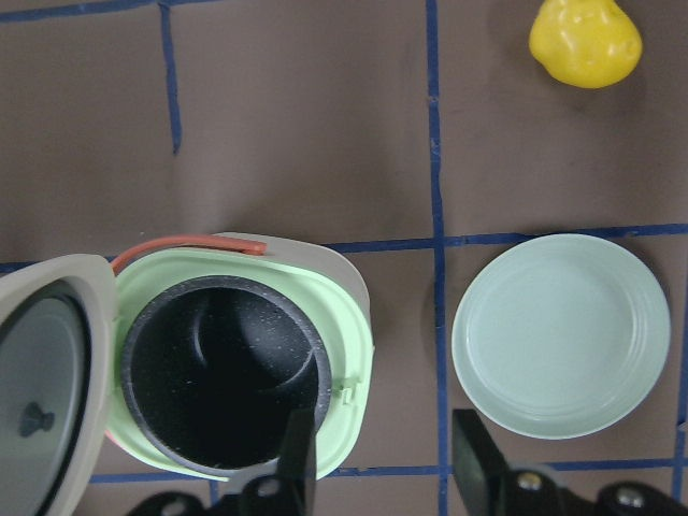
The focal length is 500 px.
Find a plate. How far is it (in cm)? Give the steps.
Location: (560, 335)
Edge pixels: (560, 234), (560, 438)
Size in pixels = 438 - 234 = 204 px
Actual size ~ 20.0 cm
Depth = focal length * actual size / size in pixels = 500 * 20.0 / 204 = 49.0 cm
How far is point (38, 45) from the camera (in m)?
0.467
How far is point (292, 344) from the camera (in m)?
0.445
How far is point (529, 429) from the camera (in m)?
0.484
